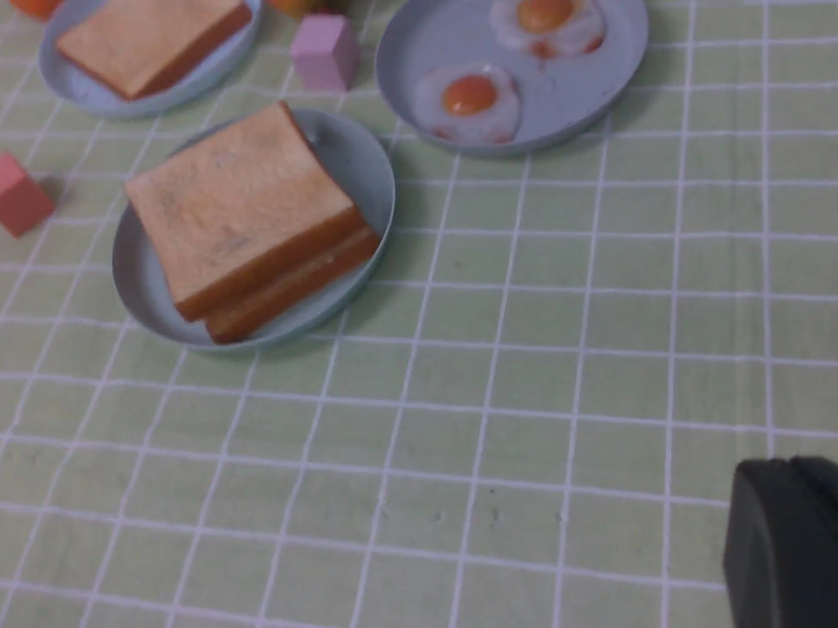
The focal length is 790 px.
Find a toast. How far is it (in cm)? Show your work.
Location: (244, 210)
Edge pixels: (157, 255), (320, 164)
Size in pixels = √((320 − 157)² + (255 − 164)²) = 187 px
Actual size ≈ 11.1 cm
Depth = focal length × actual size / size in pixels = 790 × 11.1 / 187 = 46.9 cm
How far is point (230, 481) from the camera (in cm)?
43.5
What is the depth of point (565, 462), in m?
0.404
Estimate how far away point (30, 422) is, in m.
0.481
